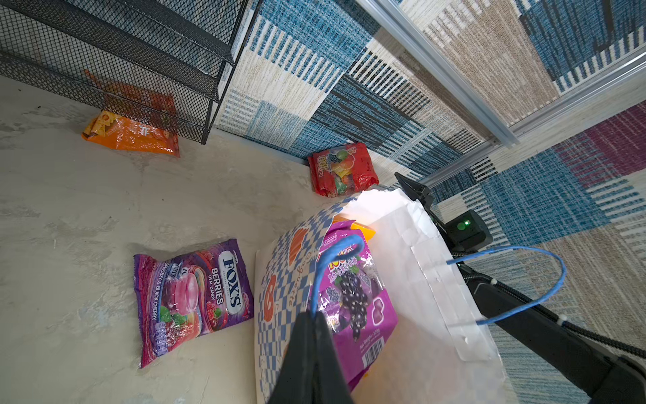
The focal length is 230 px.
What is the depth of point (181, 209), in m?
0.41
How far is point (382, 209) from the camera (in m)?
0.37
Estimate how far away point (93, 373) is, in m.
0.27
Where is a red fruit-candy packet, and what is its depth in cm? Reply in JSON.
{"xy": [342, 170], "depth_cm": 60.9}
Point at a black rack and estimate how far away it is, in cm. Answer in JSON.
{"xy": [131, 69], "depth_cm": 40.8}
